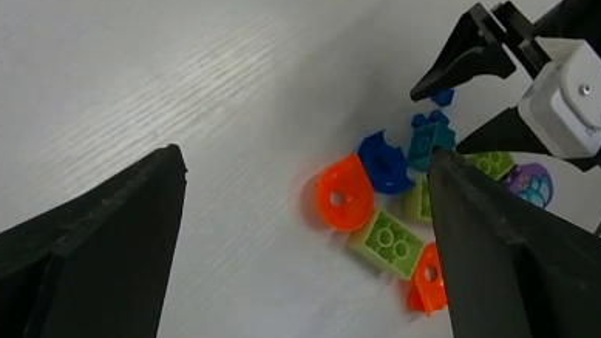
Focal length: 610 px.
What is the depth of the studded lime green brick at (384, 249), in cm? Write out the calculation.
True size ≈ 3.6 cm
Edges: (373, 264), (403, 225)
Size in pixels = √((403 − 373)² + (264 − 225)²) = 49 px
Distance from the camera = focal length × true size ÷ size in pixels = 610 × 3.6 ÷ 49 = 44.8 cm
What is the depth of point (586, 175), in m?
0.59
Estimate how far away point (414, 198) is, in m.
0.46
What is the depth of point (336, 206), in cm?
43.2
